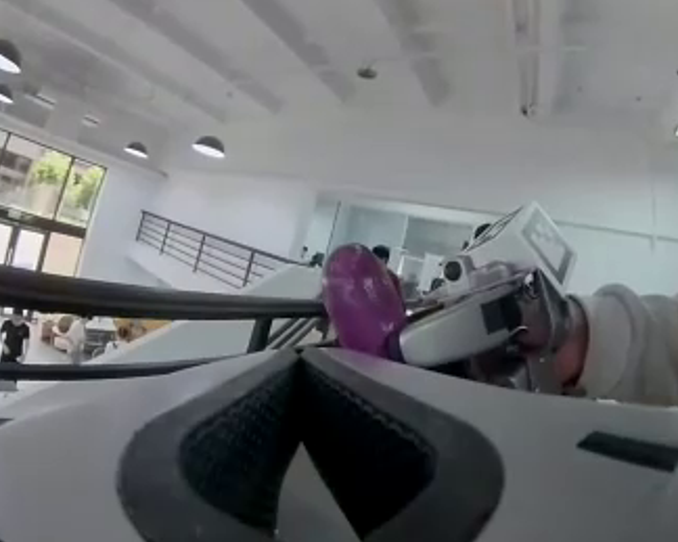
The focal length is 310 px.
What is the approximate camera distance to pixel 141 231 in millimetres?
5040

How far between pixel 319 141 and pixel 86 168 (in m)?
4.25

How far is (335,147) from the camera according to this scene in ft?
12.55

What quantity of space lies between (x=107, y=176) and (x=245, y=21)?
3.95 metres

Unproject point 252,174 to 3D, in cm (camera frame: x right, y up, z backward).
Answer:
(-128.5, 140.5, -440.2)

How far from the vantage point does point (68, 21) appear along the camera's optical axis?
2.28m

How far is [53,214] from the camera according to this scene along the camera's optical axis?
4291 millimetres

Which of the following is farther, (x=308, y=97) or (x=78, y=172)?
(x=78, y=172)

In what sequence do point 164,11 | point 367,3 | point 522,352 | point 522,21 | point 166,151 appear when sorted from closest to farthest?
point 522,352 < point 522,21 < point 367,3 < point 164,11 < point 166,151

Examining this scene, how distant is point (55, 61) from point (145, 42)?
2.13m

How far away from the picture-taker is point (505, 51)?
6.811ft

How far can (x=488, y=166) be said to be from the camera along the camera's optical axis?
300.0 centimetres

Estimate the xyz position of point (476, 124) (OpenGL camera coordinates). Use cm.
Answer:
(150.2, 149.2, -302.4)

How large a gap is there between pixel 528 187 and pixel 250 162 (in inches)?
145.74

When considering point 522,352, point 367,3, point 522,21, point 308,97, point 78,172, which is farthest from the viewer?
point 78,172

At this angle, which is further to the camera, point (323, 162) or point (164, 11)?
point (323, 162)

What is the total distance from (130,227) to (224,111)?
8.802 ft

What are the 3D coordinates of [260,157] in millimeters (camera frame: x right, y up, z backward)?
(-1156, 1653, -4357)

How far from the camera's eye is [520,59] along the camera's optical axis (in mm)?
1913

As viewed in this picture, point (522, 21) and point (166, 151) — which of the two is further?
point (166, 151)

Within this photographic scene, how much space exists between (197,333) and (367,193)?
2.39 m

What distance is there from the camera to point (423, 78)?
2.61 meters

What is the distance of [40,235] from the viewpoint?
427.2cm
